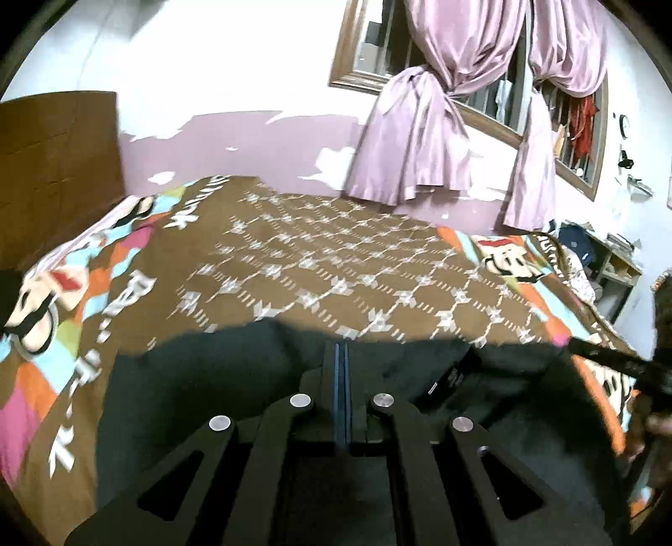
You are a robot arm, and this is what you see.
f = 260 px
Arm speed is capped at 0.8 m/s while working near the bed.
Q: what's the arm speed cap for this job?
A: The arm speed cap is 0.8 m/s.
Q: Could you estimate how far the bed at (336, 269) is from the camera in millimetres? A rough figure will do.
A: Depth: 423 mm.
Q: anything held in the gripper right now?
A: Nothing that I can see
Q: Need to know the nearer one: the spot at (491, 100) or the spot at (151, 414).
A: It's the spot at (151, 414).
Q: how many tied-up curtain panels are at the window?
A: There are two tied-up curtain panels.
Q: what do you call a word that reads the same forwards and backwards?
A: It's called a palindrome.
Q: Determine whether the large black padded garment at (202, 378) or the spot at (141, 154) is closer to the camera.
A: It's the large black padded garment at (202, 378).
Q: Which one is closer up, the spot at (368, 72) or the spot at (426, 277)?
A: Looks like the spot at (426, 277).
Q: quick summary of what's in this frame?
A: A bedroom with a brown patterned bedspread on a bed, a black garment laid on top, and curtained windows on the wall behind.
